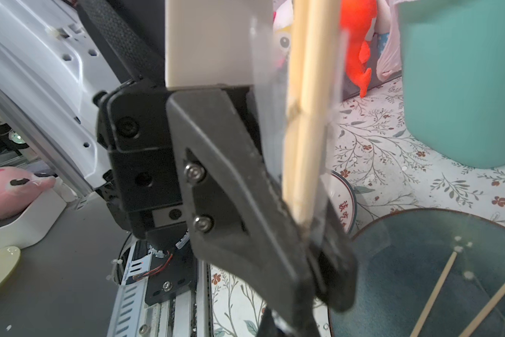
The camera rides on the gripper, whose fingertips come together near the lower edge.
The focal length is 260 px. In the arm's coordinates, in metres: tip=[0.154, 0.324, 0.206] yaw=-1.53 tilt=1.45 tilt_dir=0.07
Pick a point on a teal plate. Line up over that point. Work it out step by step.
Teal plate: pixel (483, 330)
Where the gripper would land: (289, 319)
Offset right in the picture ≈ 0.128 m
Offset up in the picture ≈ 0.065 m, after correcting for the viewing angle (in raw pixels, the point is below the landing spot)
Picture right, in the arm's axes = (cos(yaw), sin(yaw)) = (cos(-1.53), sin(-1.53)) = (0.041, -0.999)
Picture up, in the arm's axes = (-sin(yaw), cos(yaw)) = (0.999, 0.041)
Move = offset right * picture right + offset up * picture up = 0.128 * (0.041, -0.999) + 0.065 * (0.999, 0.041) = (0.070, -0.125) m
Target = tip + move = (0.154, 0.324) + (0.070, -0.125) = (0.224, 0.199) m
Length of the move = sqrt(0.070^2 + (-0.125)^2) = 0.143 m
Already lined up (within 0.02 m)? 0.143 >= 0.02, so no
